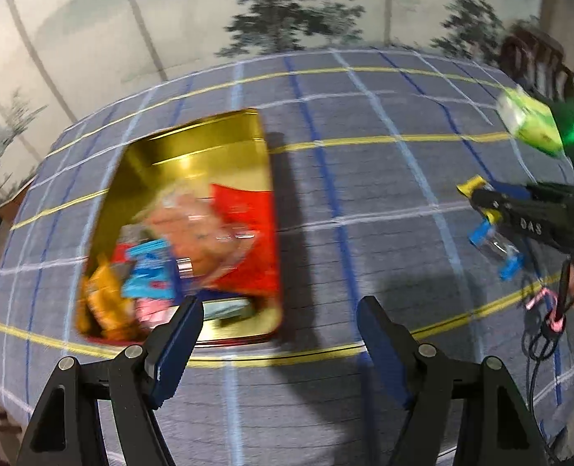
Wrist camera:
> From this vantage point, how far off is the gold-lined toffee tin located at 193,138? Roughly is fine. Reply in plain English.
The gold-lined toffee tin located at 193,138 has a depth from the camera of 0.28 m.
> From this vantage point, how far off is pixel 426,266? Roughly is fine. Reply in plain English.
Pixel 426,266 has a depth from the camera of 0.19 m.
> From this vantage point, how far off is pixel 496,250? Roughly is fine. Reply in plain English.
Pixel 496,250 has a depth from the camera of 0.18 m.
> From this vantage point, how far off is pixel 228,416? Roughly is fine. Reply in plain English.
Pixel 228,416 has a depth from the camera of 0.15 m.
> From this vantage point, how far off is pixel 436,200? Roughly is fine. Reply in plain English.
Pixel 436,200 has a depth from the camera of 0.23 m.
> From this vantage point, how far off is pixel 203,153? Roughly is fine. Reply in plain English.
Pixel 203,153 has a depth from the camera of 0.29 m.
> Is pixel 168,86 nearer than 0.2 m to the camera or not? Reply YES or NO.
NO
